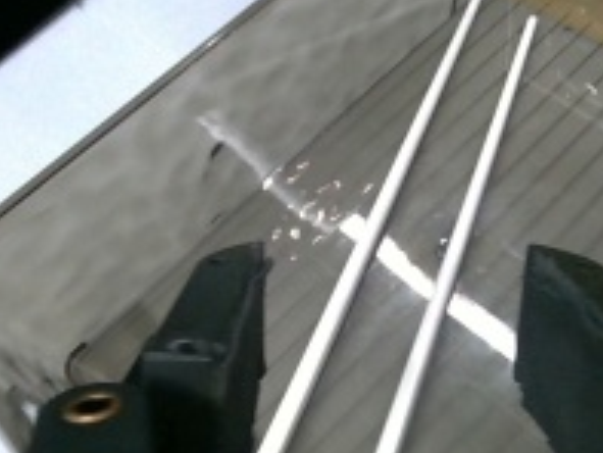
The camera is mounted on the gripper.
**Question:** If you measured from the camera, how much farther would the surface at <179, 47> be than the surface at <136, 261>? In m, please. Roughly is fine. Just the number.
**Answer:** 0.07

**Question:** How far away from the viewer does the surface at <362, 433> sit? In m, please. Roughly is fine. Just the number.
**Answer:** 0.21

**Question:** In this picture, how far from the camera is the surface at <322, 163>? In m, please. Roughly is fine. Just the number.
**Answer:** 0.26

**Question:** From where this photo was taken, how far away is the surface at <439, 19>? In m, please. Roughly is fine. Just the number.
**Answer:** 0.28

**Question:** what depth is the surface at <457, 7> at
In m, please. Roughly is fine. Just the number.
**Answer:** 0.29

